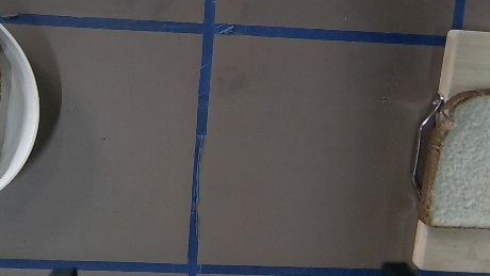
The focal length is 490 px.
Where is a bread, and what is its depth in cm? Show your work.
Position in the image: (475, 181)
Edge pixels: (474, 91), (474, 227)
Size in pixels = 227 - 91 = 136 px
Actual size: about 13.2 cm
Distance from the camera = focal length * actual size / size in pixels = 490 * 13.2 / 136 = 47.6 cm
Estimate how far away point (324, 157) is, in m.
0.484
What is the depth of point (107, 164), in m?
0.475
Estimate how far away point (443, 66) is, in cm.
47.3
